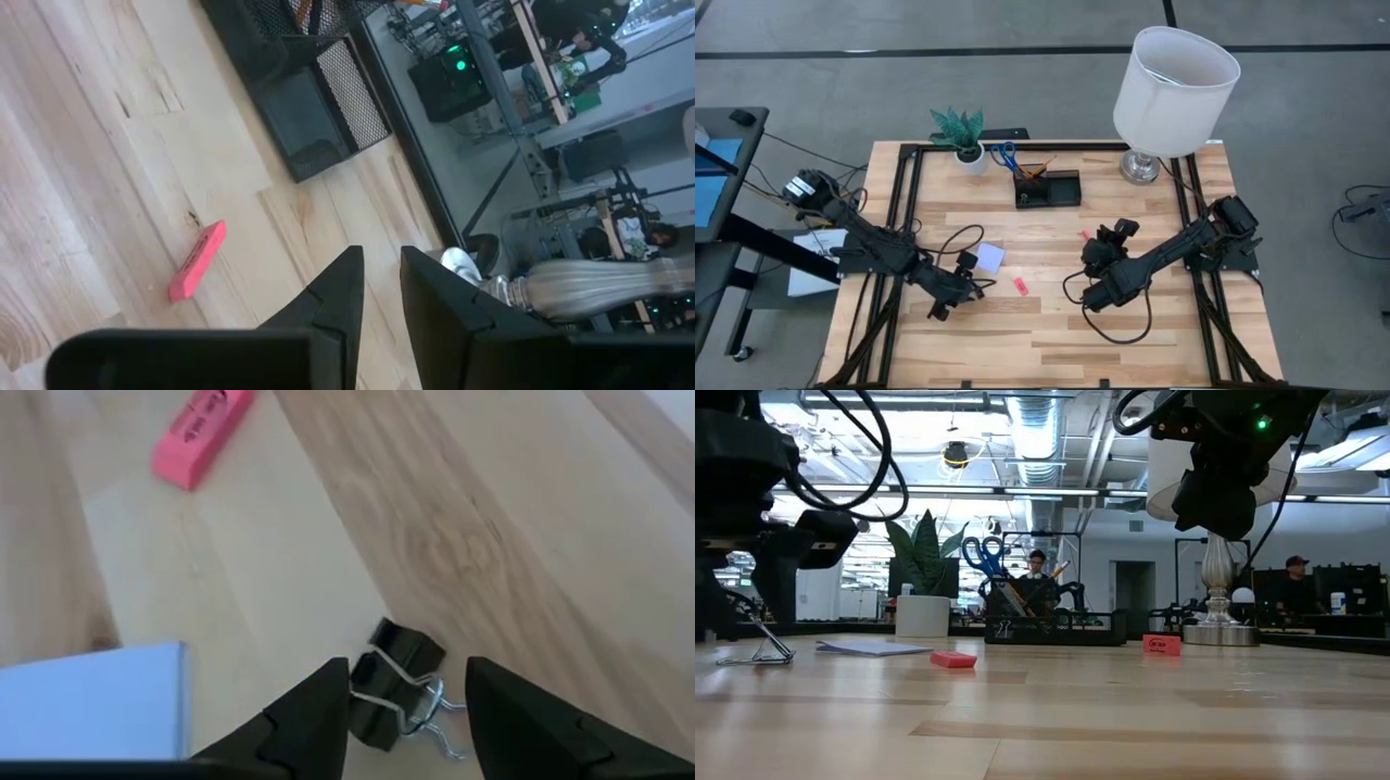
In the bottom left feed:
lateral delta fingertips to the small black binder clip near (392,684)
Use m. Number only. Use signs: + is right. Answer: -0.004
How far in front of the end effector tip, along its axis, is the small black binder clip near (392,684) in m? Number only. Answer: 0.007
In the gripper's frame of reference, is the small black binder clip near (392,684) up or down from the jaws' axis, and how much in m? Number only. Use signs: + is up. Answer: -0.006
